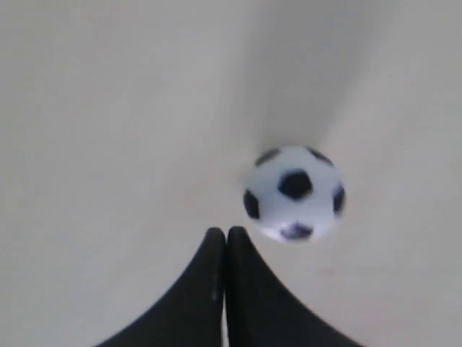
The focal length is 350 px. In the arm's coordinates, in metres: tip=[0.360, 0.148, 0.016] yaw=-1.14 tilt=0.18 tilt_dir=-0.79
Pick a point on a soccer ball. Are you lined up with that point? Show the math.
Soccer ball: at (294, 192)
Going straight down, the gripper lands at: (216, 215)
Gap right in the picture: about 0.024 m
Gap up in the picture: about 0.017 m
Picture right, in the arm's axes = (cos(yaw), sin(yaw)) = (cos(-1.14), sin(-1.14)) = (0.418, -0.909)
Picture up, in the arm's axes = (-sin(yaw), cos(yaw)) = (0.909, 0.418)
Move = gap right * picture right + gap up * picture up = 0.024 * (0.418, -0.909) + 0.017 * (0.909, 0.418) = (0.025, -0.015) m
Target = tip + move = (0.360, 0.148) + (0.025, -0.015) = (0.385, 0.133) m
Distance to move = sqrt(0.025^2 + (-0.015)^2) = 0.029 m
Lined up (within 0.02 m)? 0.029 >= 0.02, so no
